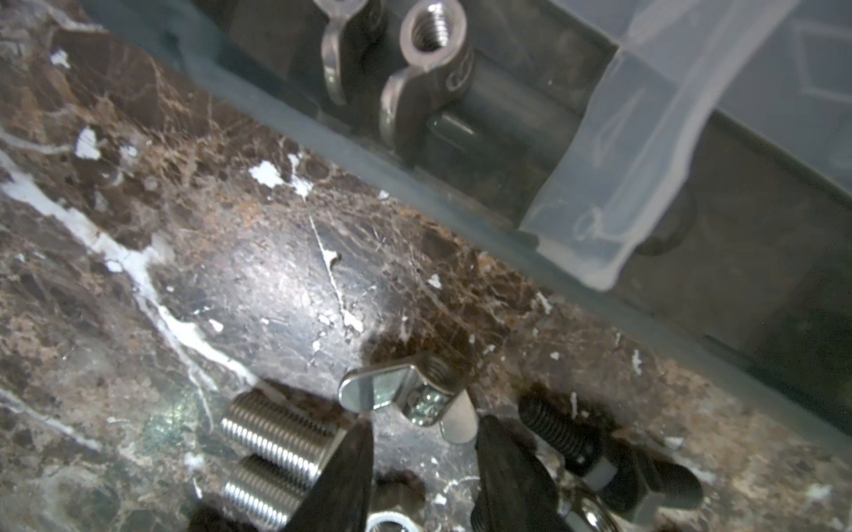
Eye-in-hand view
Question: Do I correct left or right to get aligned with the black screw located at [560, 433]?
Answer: right

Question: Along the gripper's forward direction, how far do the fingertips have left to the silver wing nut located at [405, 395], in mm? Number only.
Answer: 8

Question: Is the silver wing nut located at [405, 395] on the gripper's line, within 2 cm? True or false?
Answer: true

